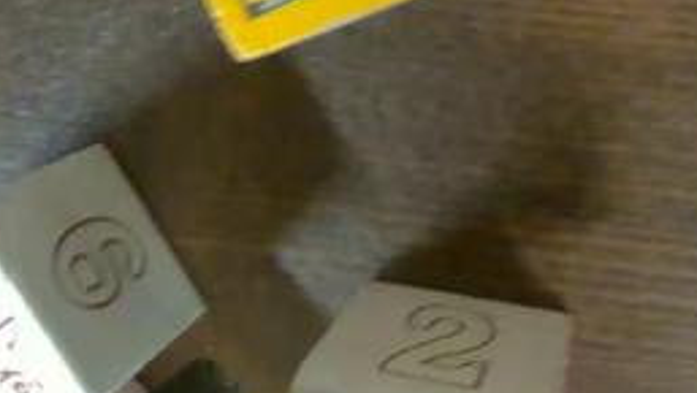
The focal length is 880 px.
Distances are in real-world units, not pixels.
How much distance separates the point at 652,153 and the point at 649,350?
2.9cm

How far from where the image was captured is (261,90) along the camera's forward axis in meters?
0.131

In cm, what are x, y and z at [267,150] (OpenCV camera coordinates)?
(-1.2, -0.7, 13.4)

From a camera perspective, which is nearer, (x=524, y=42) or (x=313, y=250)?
(x=524, y=42)

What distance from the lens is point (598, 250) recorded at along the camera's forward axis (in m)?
0.122

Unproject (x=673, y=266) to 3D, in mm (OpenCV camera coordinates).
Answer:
(45, 10, 119)

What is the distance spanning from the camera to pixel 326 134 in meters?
0.130

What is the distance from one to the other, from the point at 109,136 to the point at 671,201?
0.279 feet

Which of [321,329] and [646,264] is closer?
[646,264]

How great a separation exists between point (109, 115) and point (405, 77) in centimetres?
4.8

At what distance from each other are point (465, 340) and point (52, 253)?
0.055 meters

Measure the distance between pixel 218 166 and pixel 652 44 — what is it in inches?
2.62

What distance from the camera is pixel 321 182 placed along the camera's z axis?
13.3 cm

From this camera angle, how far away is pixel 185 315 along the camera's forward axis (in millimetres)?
140

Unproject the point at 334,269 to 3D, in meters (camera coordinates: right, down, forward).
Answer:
(-0.001, 0.011, 0.136)

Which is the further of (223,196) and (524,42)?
(223,196)

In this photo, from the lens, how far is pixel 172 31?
13.3cm

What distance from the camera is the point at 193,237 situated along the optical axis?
0.143m

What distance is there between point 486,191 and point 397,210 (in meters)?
0.014

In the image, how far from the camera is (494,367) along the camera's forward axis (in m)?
0.111

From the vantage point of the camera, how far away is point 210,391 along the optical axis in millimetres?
93
